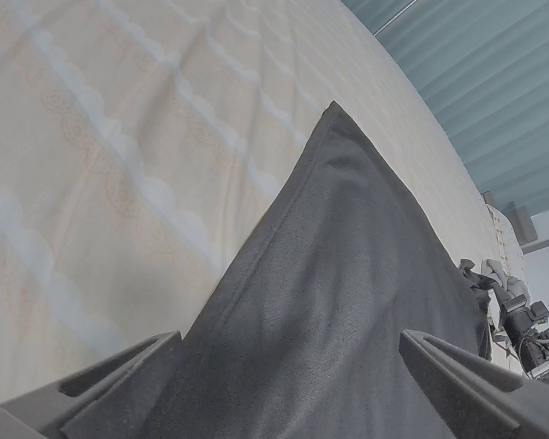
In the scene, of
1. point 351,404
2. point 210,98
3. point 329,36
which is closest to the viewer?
point 351,404

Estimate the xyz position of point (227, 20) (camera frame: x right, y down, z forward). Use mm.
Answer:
(-62, -247, 243)

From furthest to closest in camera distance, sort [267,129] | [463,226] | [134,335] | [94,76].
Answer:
[463,226], [267,129], [94,76], [134,335]

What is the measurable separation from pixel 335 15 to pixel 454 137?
116.4 centimetres

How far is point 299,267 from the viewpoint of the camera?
168 mm

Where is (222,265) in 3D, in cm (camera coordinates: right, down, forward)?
(-3.2, 2.8, 14.6)

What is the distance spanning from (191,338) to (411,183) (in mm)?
411

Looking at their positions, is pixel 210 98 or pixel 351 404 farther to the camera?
pixel 210 98

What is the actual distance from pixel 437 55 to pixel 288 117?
4.758ft

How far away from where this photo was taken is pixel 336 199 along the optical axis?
0.220m

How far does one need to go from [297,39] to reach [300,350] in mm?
431

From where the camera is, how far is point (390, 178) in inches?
12.30

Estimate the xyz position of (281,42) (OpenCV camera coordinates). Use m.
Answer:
(0.007, -0.256, 0.297)

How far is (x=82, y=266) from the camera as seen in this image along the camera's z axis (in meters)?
0.099

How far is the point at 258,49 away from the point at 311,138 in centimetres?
13.6

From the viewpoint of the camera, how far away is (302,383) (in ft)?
0.441

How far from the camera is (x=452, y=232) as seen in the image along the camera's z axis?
0.457 metres

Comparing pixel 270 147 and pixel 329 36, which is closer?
pixel 270 147

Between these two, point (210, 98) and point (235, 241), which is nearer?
point (235, 241)

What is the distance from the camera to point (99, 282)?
0.336ft

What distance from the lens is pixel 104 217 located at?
0.113 m

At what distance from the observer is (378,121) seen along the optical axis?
15.55 inches
